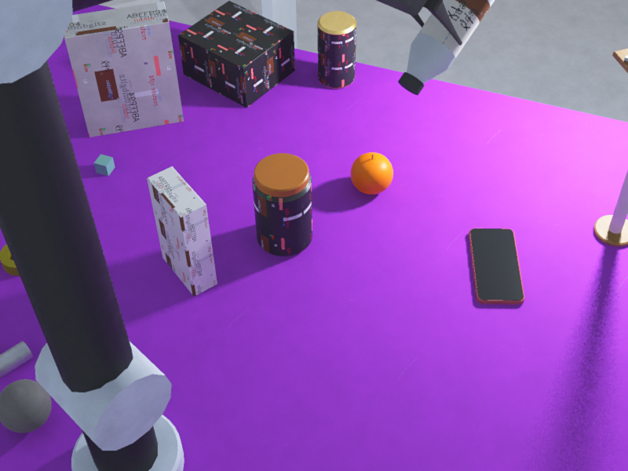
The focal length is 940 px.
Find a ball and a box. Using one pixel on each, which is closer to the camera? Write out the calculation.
Ball: at (24, 406), depth ≈ 115.1 cm
Box: at (124, 68), depth ≈ 148.8 cm
Compare the depths: 115.1 < 148.8
Closer: ball
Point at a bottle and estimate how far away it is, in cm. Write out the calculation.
Position in the image: (440, 42)
Edge pixels: (423, 26), (459, 51)
Span in pixels = sqrt((459 - 423)^2 + (51 - 26)^2) = 44 px
Actual span ≈ 5.3 cm
Depth = focal length * actual span / span in pixels = 940 * 5.3 / 44 = 113.2 cm
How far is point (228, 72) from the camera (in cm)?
158.8
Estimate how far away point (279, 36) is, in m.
1.611
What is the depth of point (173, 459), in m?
1.128
